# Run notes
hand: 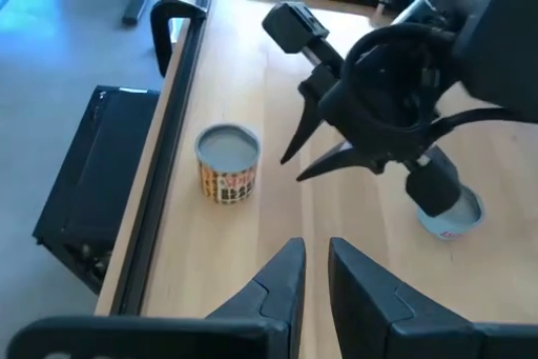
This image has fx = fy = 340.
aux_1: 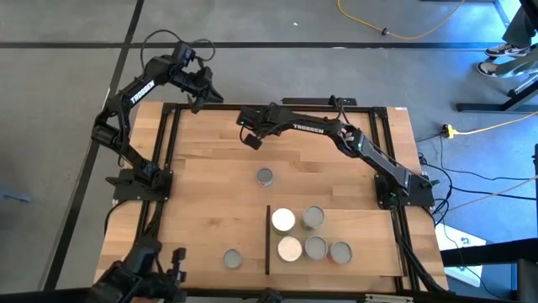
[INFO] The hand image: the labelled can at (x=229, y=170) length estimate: 8 cm.
